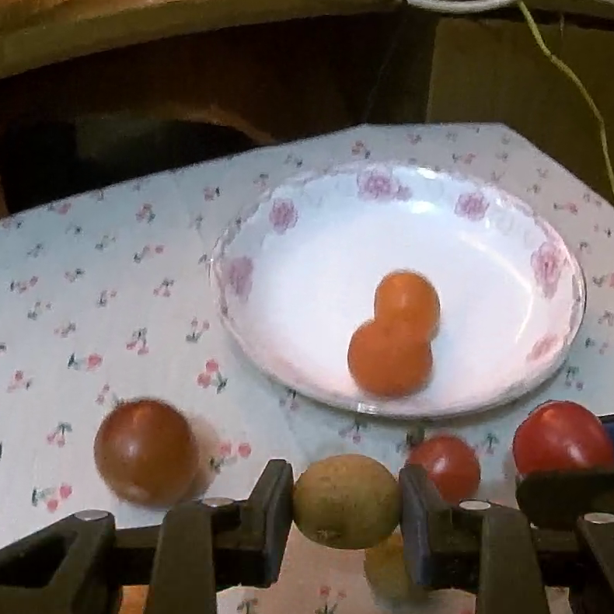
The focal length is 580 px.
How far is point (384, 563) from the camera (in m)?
0.180
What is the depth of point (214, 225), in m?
0.338
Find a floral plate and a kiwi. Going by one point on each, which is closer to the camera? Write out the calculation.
Floral plate: at (300, 270), depth ≈ 29.7 cm
Kiwi: at (347, 501), depth ≈ 13.2 cm
Compare the depths: 13.2 < 29.7
Closer: kiwi
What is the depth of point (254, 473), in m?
0.225
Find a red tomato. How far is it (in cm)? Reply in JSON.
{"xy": [442, 455], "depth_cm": 20.6}
